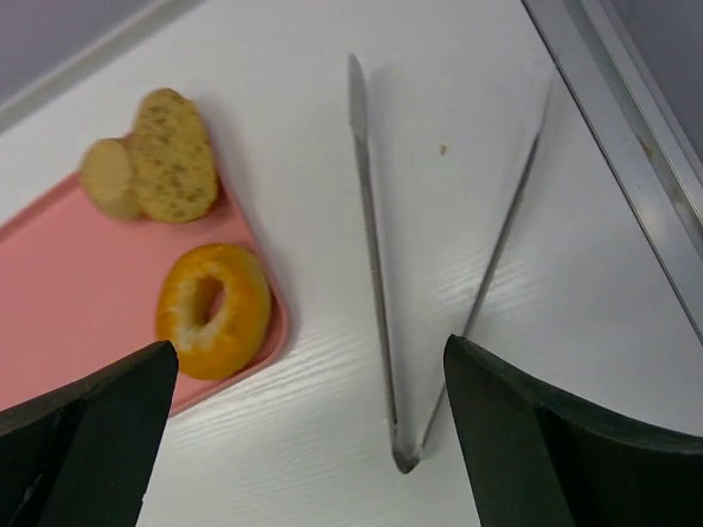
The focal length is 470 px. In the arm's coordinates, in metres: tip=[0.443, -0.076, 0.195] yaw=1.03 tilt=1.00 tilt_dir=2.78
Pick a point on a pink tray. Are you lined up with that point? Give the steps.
Pink tray: at (51, 299)
Going straight down, the gripper lands at: (391, 340)
Offset right in the image ~ -0.291 m
Offset up in the image ~ 0.038 m
Image right, in the arm's axes = (cos(yaw), sin(yaw)) = (cos(1.03), sin(1.03)) = (0.515, 0.857)
Image up, in the arm's axes = (-sin(yaw), cos(yaw)) = (-0.857, 0.515)
Move = offset right * image right + offset up * image up = -0.291 * (0.515, 0.857) + 0.038 * (-0.857, 0.515) = (-0.182, -0.230) m
Goal = tip + move = (0.443, -0.076) + (-0.182, -0.230) = (0.261, -0.306) m
Distance to move = sqrt((-0.182)**2 + (-0.230)**2) = 0.293 m
Lined up (within 0.02 m)? 0.293 >= 0.02, so no
